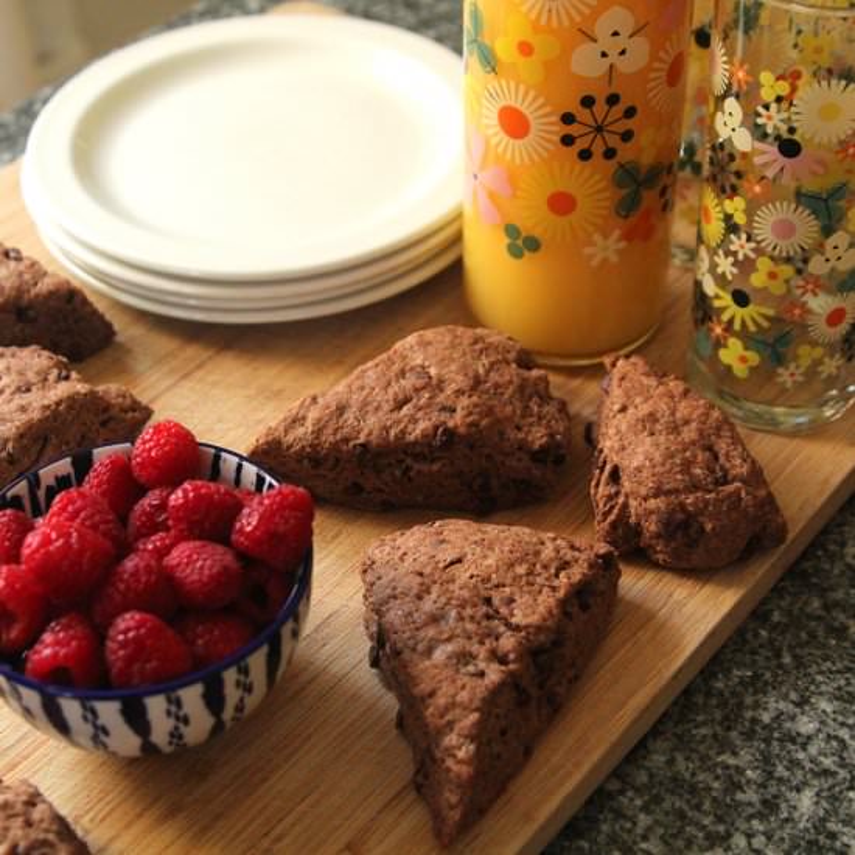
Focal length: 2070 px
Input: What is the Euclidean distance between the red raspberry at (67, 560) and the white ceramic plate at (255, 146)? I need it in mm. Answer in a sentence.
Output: distance from the red raspberry at (67, 560) to the white ceramic plate at (255, 146) is roughly 269 mm
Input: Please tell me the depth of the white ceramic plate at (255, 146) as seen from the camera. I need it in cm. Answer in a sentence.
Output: Along the camera's viewing axis, the white ceramic plate at (255, 146) is 76.6 cm out.
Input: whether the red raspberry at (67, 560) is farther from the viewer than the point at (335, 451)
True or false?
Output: False.
